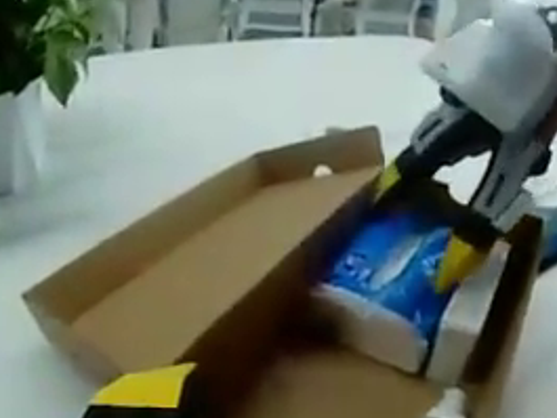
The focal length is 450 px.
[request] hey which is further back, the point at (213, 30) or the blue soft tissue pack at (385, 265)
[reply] It would be the point at (213, 30).
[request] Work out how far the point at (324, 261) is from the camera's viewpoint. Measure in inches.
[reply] It's roughly 13.3in from the lens.
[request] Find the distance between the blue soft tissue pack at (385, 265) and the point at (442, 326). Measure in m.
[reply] I get 0.067m.
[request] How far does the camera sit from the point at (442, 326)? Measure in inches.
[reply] About 10.9in from the camera.
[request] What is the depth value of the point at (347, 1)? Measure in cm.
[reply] Roughly 310.0cm.
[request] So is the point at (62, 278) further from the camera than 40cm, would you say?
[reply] No.
